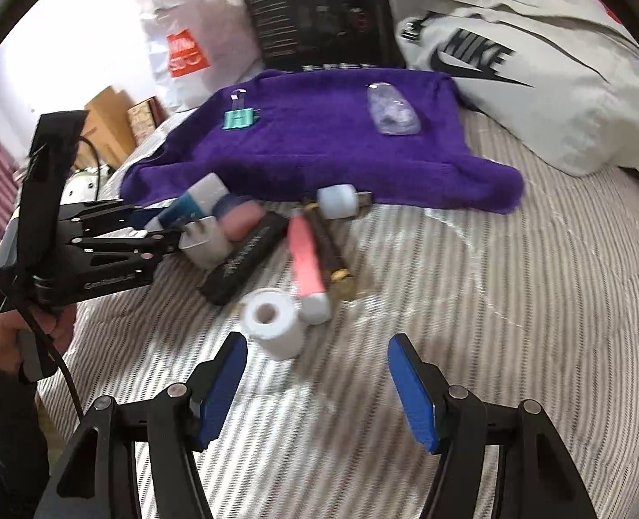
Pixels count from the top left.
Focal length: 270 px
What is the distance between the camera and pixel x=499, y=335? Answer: 5 in
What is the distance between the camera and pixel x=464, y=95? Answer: 9 in
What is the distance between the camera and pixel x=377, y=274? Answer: 6 in
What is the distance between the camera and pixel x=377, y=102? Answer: 9 in
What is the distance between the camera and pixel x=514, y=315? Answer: 5 in
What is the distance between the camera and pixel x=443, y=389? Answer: 3 in
